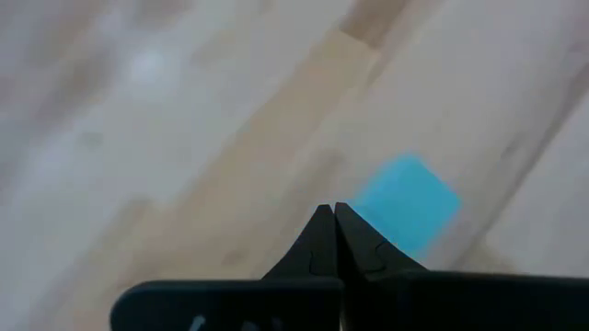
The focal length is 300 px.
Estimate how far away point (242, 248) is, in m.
0.15
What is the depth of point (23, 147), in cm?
18.6
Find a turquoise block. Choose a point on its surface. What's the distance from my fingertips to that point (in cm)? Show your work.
Where the fingertips would meet: pixel (328, 219), depth: about 10.9 cm
Turquoise block: pixel (406, 202), depth: about 15.0 cm
Forward = object depth - fingertip depth = 15.0 - 10.9 = 4.1 cm
Right of the fingertips: about 4.3 cm
Down from the fingertips: about -0.1 cm
Distance = sqrt(forward^2 + right^2 + down^2) = sqrt(4.1^2 + 4.3^2 + (-0.1)^2) = 5.9 cm
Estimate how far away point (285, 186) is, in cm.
16.0
